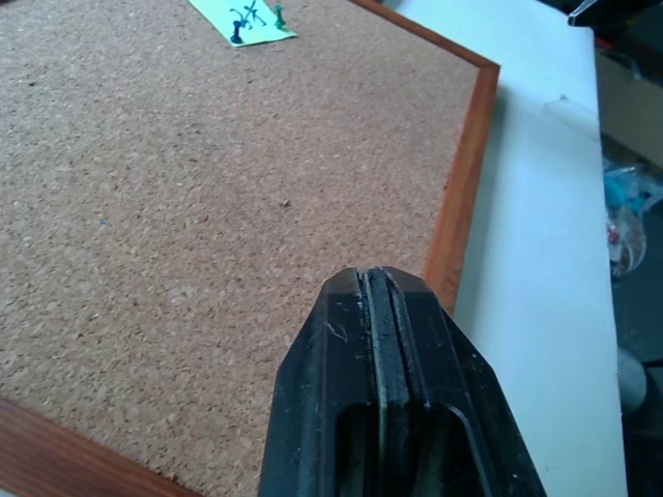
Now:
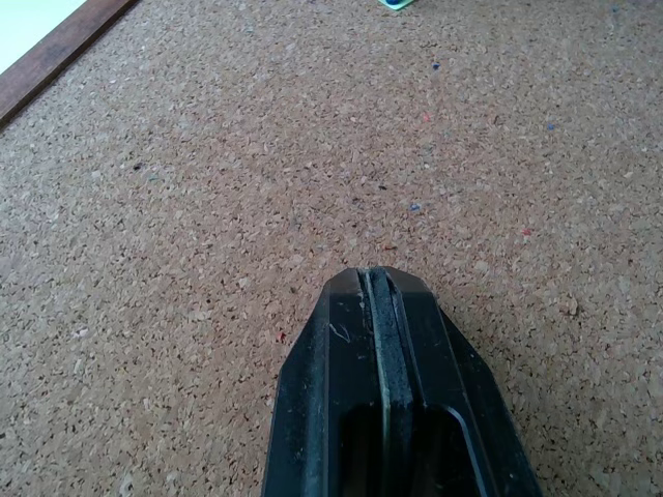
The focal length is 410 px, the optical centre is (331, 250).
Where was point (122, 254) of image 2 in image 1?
[9, 128]
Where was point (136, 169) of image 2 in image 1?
[29, 85]
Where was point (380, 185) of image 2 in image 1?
[197, 131]
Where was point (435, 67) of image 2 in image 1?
[249, 82]
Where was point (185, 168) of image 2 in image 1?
[68, 93]
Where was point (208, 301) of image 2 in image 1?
[69, 164]
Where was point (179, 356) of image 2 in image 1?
[43, 187]
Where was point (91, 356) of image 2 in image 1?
out of view
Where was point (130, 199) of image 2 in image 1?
[21, 100]
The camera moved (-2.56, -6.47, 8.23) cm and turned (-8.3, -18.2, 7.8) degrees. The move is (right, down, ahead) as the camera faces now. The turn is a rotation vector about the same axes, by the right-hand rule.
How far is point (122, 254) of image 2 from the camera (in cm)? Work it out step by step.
In image 1: (9, 128)
Lens distortion: small
Without the rotation = (9, 128) rotated by (8.3, 18.2, -7.8) degrees = (159, 119)
Disparity in y = 119 - 254 = -135 px
Pixels from centre = 119 - 250 = -131 px
Depth = (focal length * move down - pixels from centre * move ahead) / disparity = (410 * (-6.47) - (-131) * 8.23) / (-135) = (-2652.7 - (-1078.13)) / (-135) = -1574.57 / (-135) = 11.7 cm
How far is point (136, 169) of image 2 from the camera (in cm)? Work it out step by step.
In image 1: (29, 85)
Lens distortion: small
Without the rotation = (29, 85) rotated by (8.3, 18.2, -7.8) degrees = (165, 77)
Disparity in y = 77 - 169 = -92 px
Pixels from centre = 77 - 250 = -173 px
Depth = (focal length * move down - pixels from centre * move ahead) / disparity = (410 * (-6.47) - (-173) * 8.23) / (-92) = (-2652.7 - (-1423.79)) / (-92) = -1228.91 / (-92) = 13.4 cm
